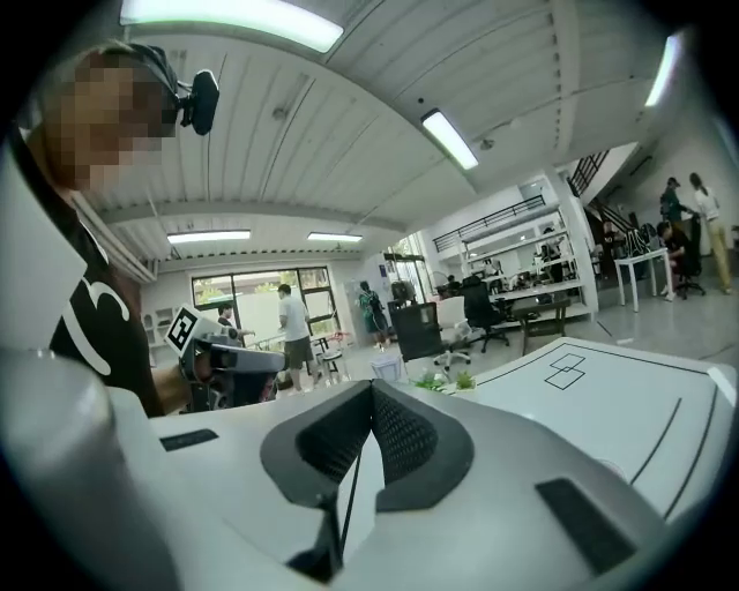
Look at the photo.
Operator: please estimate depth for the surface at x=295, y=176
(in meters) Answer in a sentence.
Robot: The camera sees the surface at x=295, y=176 at a depth of 1.88 metres.
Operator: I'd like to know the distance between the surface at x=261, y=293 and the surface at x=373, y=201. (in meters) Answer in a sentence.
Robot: The straight-line distance between the surface at x=261, y=293 and the surface at x=373, y=201 is 3.29 metres.
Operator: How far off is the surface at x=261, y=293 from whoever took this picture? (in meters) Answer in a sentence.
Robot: Seen from the camera, the surface at x=261, y=293 lies at a depth of 3.84 metres.
